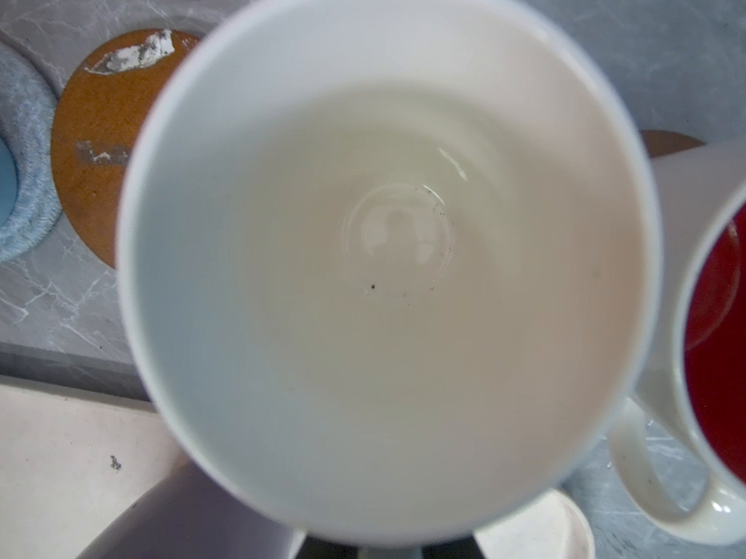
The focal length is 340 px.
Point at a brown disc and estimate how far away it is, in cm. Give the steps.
Location: (113, 86)
Edges: (71, 223), (143, 29)
Size in pixels = √((143 − 71)² + (223 − 29)²) = 207 px
Physical size ≈ 9.2 cm
Depth = focal length × physical size ÷ size in pixels = 340 × 9.2 ÷ 207 = 15.1 cm
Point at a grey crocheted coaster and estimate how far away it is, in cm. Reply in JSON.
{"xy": [3, 84], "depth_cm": 16.3}
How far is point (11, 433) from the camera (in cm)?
18.7
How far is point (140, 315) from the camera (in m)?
0.053
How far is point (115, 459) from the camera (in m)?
0.185
